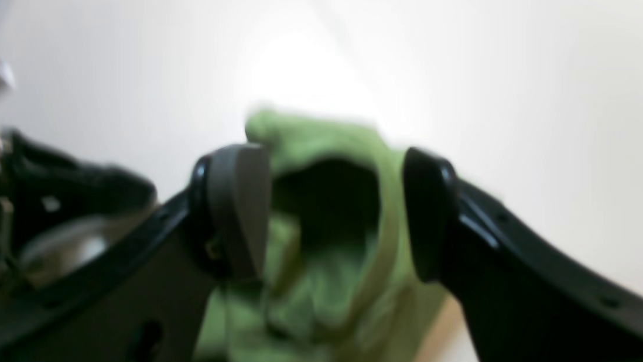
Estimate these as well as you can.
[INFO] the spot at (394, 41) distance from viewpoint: 337 mm
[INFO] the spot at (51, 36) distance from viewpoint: 351 mm
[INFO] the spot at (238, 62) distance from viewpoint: 332 mm
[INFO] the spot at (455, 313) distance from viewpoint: 227 mm
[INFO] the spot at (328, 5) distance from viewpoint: 361 mm
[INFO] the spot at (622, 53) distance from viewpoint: 322 mm
